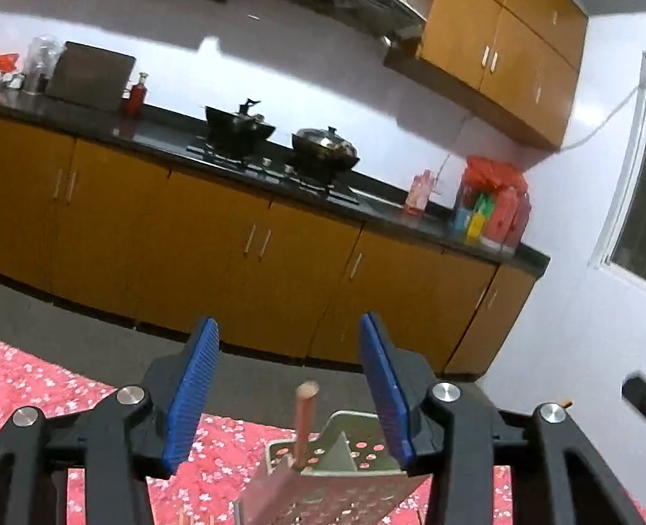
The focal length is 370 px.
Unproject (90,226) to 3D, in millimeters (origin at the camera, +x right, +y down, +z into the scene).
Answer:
(-857, -119, 1176)

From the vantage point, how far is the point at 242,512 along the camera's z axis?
282 mm

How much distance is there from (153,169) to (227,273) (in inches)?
18.92

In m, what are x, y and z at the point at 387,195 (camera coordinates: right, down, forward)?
(0.365, -0.370, 2.045)

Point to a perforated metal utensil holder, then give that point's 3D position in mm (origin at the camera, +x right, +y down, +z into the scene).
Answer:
(327,487), at (6, 163, 234)

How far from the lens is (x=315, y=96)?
175.4cm

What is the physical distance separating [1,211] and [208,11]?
133.0 cm

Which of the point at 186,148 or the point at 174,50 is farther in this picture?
the point at 174,50

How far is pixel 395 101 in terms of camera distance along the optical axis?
6.142ft

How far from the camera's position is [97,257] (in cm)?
123.1

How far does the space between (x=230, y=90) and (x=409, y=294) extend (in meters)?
1.29

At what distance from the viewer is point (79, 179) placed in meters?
1.10

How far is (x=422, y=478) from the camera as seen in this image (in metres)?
0.26

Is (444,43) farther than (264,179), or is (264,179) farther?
(444,43)

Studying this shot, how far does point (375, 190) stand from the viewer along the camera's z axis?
2020 millimetres

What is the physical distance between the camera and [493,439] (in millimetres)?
73

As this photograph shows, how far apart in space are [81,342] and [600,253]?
95.73 inches

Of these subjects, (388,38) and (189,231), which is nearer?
(189,231)
